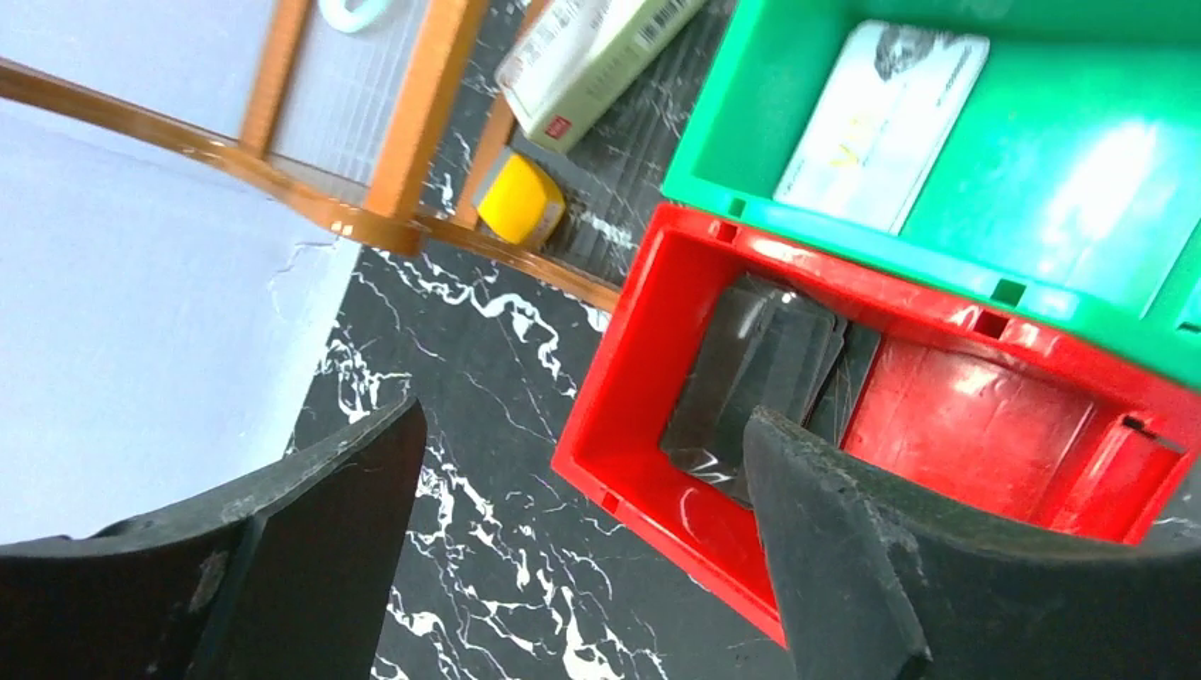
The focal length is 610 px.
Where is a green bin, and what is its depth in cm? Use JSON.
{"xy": [1048, 230], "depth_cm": 22.4}
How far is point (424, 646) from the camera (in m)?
0.41
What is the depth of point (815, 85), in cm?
27.4
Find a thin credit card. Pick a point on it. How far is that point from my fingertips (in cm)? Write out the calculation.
Where the fingertips would meet: pixel (579, 419), depth ≈ 14.9 cm
Thin credit card: pixel (907, 70), depth ≈ 25.6 cm
Ahead = object depth - fingertip depth = 25.6 - 14.9 = 10.7 cm
Right of the fingertips ≈ 13.7 cm
Down from the fingertips ≈ -13.4 cm
Total distance = √(ahead² + right² + down²) = √(10.7² + 13.7² + (-13.4)²) = 21.9 cm
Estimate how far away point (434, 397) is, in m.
0.43
